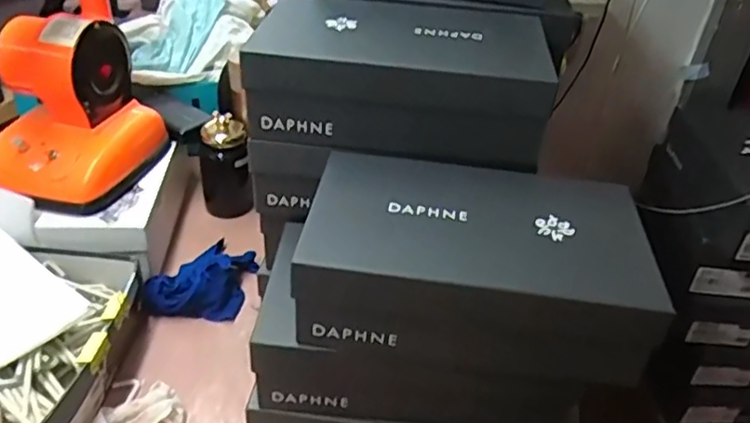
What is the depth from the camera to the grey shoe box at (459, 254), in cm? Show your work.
Edges: (290, 266), (674, 312)
Real size parallel to the image plane ≈ 35.7 cm
Size in pixels = sqrt((674 - 290)^2 + (312 - 266)^2) = 387 px
Focal length ≈ 630 px
Distance = focal length * real size / size in pixels = 630 * 35.7 / 387 = 58.1 cm
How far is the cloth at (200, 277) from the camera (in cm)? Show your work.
Edges: (141, 293), (244, 293)
Real size parallel to the image plane ≈ 14.2 cm
Size in pixels = 244 - 141 = 103 px
Distance = focal length * real size / size in pixels = 630 * 14.2 / 103 = 86.9 cm
